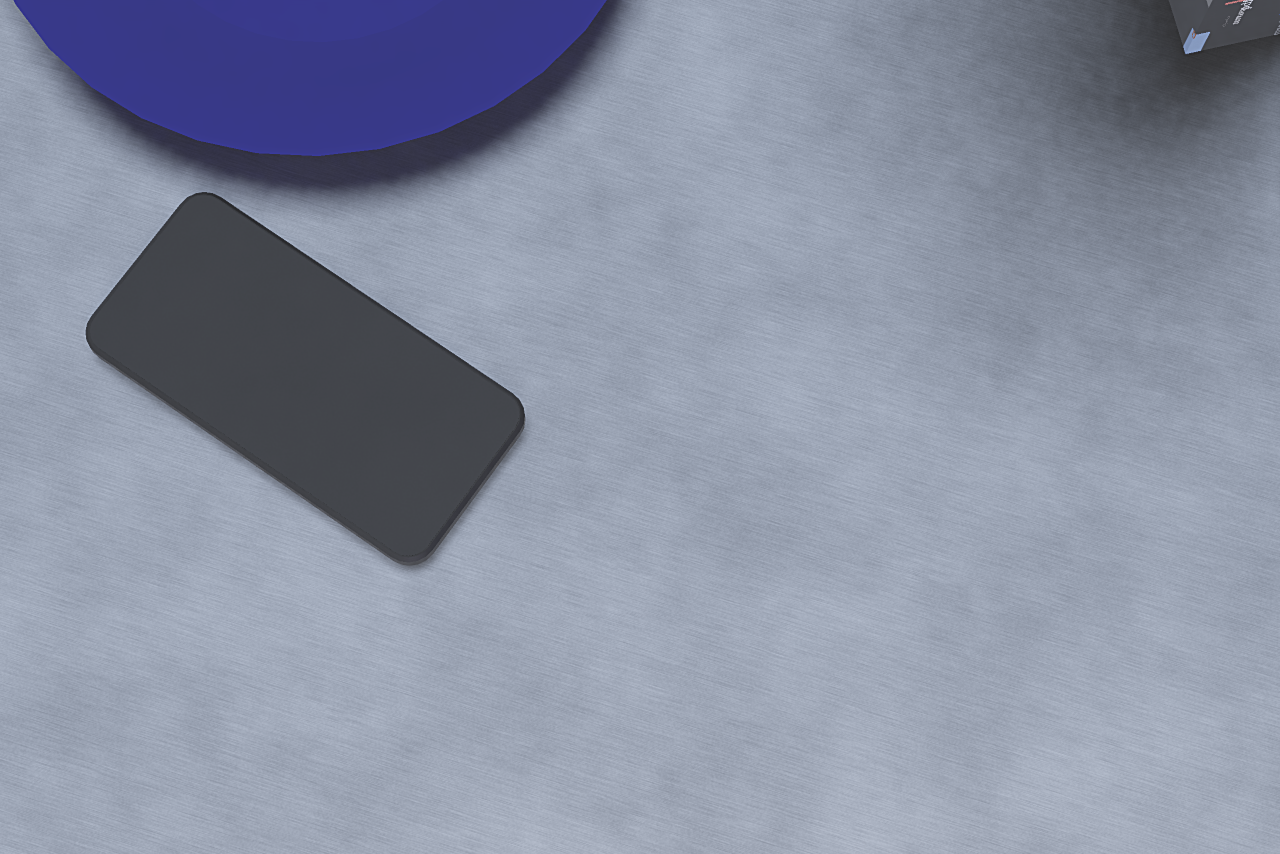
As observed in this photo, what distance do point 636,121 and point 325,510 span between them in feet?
0.619

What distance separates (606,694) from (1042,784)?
15.6 cm

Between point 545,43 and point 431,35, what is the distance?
4.7 centimetres

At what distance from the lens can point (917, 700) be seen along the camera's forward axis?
36.44 inches

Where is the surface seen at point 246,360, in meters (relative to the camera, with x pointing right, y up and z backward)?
(-0.142, 0.024, -0.950)

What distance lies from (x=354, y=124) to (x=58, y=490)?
171mm

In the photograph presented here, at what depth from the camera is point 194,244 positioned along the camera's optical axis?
0.963 m

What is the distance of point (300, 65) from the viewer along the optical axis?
3.226 feet

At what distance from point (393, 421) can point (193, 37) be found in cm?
17.0

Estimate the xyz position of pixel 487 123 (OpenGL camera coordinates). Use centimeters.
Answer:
(-5.7, 11.4, -98.5)

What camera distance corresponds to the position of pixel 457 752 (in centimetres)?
92.0

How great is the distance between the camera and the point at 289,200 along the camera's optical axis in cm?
97.6

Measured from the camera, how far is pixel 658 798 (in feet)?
3.004

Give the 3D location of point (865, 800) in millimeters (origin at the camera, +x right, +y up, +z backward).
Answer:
(79, -130, -916)

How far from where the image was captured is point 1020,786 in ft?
3.010

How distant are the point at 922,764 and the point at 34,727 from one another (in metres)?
0.312

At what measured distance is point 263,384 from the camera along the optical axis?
37.32 inches

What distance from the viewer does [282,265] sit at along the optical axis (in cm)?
96.0
